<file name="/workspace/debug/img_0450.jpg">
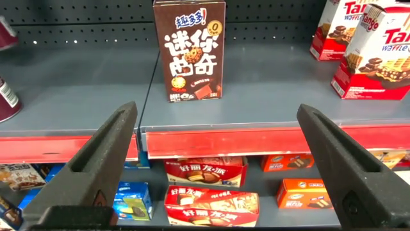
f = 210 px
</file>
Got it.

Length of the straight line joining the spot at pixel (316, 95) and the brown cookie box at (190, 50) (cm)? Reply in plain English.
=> The distance is about 22.8 cm.
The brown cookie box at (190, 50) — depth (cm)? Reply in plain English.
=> Its depth is about 28.4 cm.
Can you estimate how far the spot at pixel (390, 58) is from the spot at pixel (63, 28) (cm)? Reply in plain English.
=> roughly 62.2 cm
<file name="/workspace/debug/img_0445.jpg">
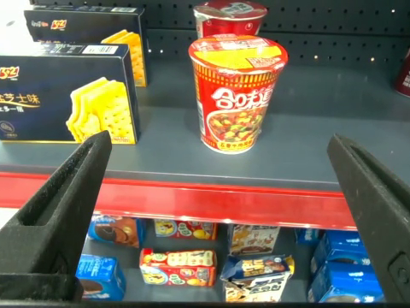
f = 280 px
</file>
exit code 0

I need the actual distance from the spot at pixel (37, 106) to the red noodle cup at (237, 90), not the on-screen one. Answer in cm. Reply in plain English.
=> Best guess: 20.7 cm.
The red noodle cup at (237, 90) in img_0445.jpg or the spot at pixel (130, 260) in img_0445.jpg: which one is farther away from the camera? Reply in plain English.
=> That's the spot at pixel (130, 260) in img_0445.jpg.
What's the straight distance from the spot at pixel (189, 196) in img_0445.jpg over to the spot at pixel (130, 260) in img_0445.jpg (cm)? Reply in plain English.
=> They're about 41.3 cm apart.
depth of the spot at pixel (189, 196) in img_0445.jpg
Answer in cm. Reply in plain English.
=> I'd say 27.3 cm.
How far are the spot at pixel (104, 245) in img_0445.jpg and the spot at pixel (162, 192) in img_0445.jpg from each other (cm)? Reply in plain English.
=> 43.7 cm or so.
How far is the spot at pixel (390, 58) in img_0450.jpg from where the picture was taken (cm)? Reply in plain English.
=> It's roughly 29.2 cm from the lens.
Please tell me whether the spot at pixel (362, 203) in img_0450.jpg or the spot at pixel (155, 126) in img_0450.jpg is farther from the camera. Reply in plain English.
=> The spot at pixel (155, 126) in img_0450.jpg lies farther out.
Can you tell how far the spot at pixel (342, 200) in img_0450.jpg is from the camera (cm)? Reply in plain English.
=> About 8.3 cm from the camera.
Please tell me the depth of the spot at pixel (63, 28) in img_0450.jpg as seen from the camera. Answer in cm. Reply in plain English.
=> The spot at pixel (63, 28) in img_0450.jpg sits about 47.2 cm away.
